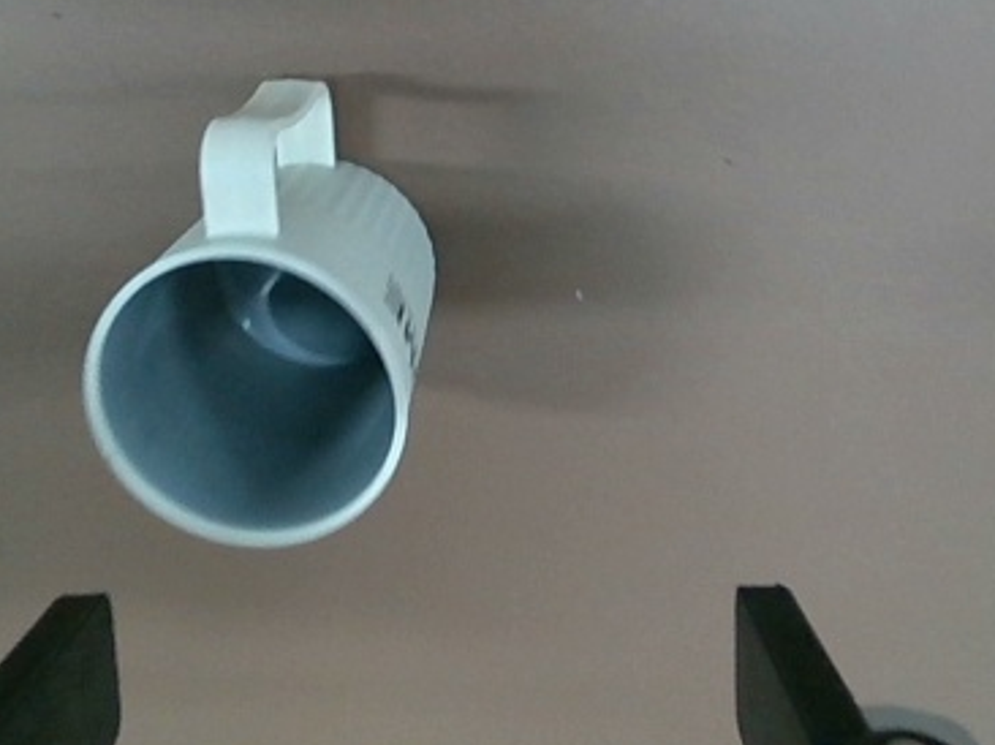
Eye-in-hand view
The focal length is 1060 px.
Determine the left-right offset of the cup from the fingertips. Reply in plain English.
The off-center distance of the cup from the gripper centerline is 0.062 meters to the left.
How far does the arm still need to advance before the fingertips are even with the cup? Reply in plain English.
Projected onto the approach axis, the distance from the fingertips to the cup comes to 0.186 meters.
